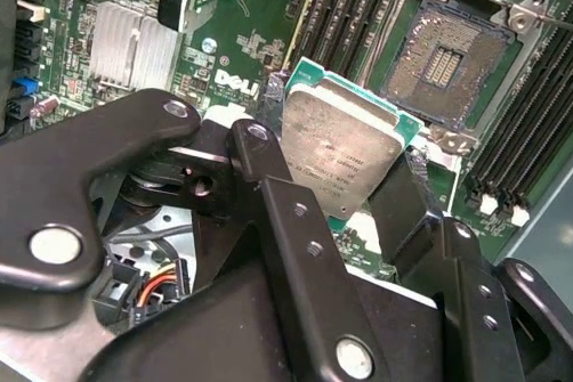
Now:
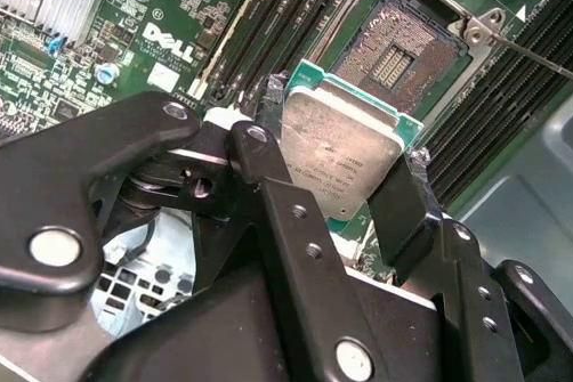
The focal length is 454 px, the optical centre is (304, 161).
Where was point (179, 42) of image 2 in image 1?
[246, 81]
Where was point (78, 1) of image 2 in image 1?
[159, 63]
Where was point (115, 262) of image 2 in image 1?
hidden
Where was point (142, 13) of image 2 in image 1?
[211, 62]
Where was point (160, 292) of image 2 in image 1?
hidden
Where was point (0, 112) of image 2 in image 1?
hidden
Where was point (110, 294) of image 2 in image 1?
hidden
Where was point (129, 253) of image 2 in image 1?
hidden
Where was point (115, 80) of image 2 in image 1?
hidden
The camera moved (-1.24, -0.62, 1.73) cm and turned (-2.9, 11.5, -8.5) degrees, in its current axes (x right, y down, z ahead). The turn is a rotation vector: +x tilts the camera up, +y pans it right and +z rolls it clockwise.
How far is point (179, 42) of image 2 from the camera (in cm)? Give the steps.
Same point in image 1: (246, 81)
Lens distortion: small
With the camera's turn undone = (246, 81) rotated by (2.9, -11.5, 8.5) degrees = (164, 38)
Shift in x = 164 - 179 = -15 px
Pixels from centre = 164 - 304 = -140 px
Depth = (focal length * move right - pixels from centre * move ahead) / shift = (454 * (-1.24) - (-140) * 1.73) / (-15) = (-562.96 - (-242.2)) / (-15) = -320.76 / (-15) = 21.4 cm
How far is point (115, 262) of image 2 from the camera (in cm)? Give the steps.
Same point in image 1: hidden, so can't triangulate
Estimated depth ~ 29.4 cm
